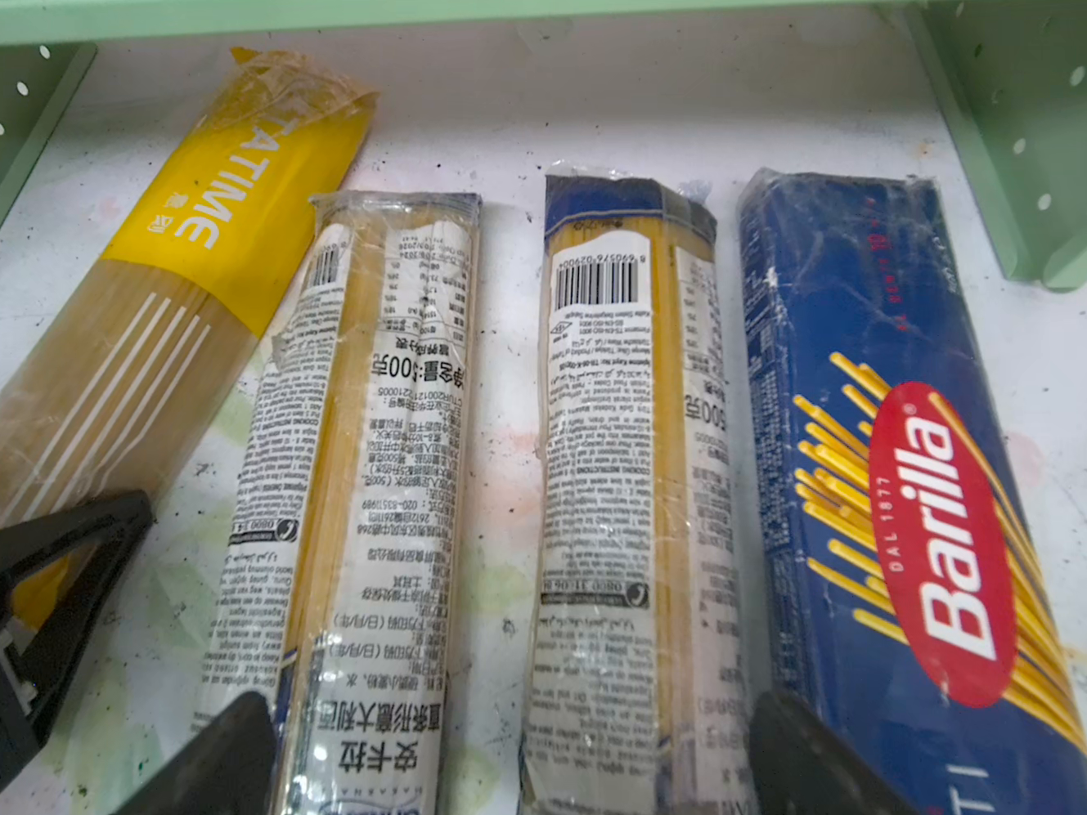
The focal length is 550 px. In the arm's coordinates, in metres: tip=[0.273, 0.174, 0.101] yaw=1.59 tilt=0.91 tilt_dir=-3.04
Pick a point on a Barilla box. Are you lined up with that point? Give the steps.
Barilla box: at (916, 642)
Where the gripper would land if lowered straight down: (530, 706)
Gap right in the picture ≈ 0.101 m
Gap up in the picture ≈ 0.014 m
Picture right, in the arm's axes = (cos(yaw), sin(yaw)) = (cos(1.59), sin(1.59)) = (-0.019, 1.000)
Picture up, in the arm's axes = (-sin(yaw), cos(yaw)) = (-1.000, -0.019)
Move = gap right × picture right + gap up × picture up = 0.101 × (-0.019, 1.000) + 0.014 × (-1.000, -0.019) = (-0.016, 0.101) m
Goal = tip + move = (0.273, 0.174) + (-0.016, 0.101) = (0.257, 0.275) m
Length of the move = √((-0.016)² + 0.101²) = 0.102 m
Lined up (within 0.02 m)? 0.102 ≥ 0.02, so no
